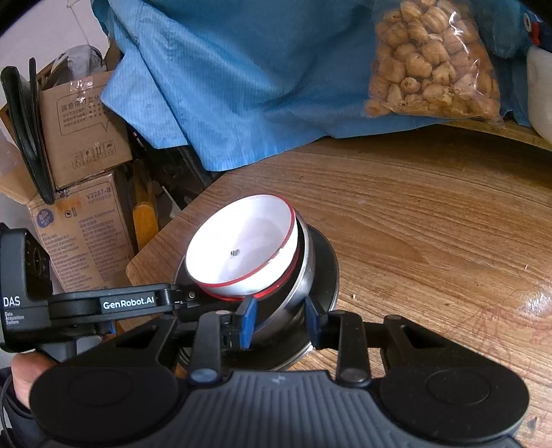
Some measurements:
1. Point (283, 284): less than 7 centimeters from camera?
nope
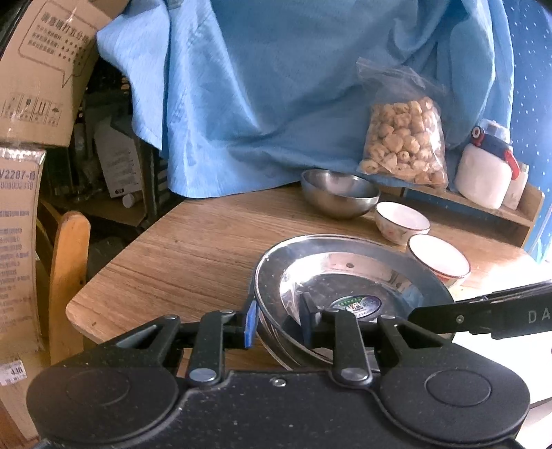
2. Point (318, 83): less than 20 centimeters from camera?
nope
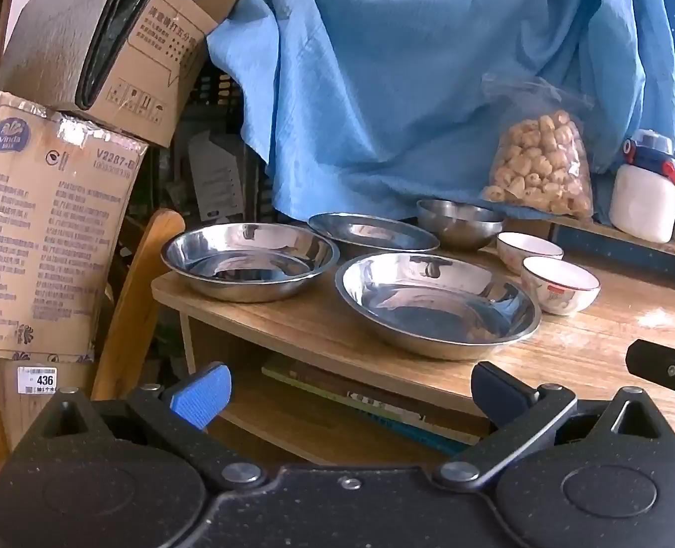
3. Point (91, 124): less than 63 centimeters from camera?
yep
